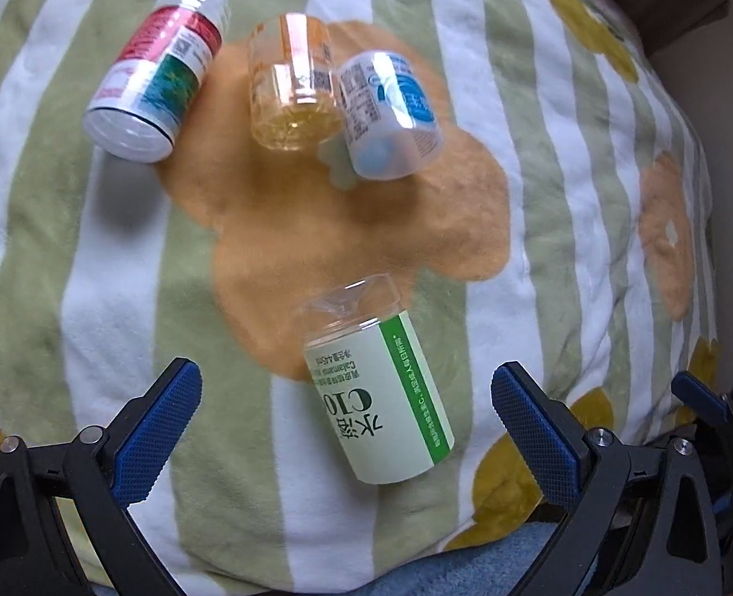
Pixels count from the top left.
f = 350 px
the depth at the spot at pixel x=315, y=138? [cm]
Around 21.1cm
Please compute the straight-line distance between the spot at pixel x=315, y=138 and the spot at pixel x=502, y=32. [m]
Around 0.296m
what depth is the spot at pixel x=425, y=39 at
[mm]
Around 264mm
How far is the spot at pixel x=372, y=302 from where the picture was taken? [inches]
Around 8.9in
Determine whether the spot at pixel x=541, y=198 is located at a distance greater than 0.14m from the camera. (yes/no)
Yes
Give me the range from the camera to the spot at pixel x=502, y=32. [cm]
Around 29.5cm
